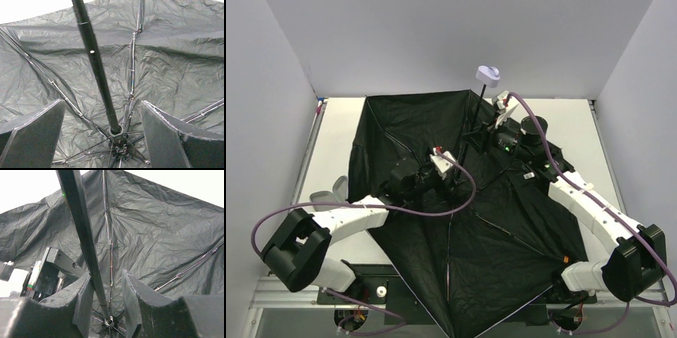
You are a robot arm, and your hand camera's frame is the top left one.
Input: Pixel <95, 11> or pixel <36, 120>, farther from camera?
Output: pixel <95, 11>
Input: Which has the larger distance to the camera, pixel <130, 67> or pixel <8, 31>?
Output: pixel <8, 31>
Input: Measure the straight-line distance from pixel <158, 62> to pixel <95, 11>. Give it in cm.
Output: 27.8 cm
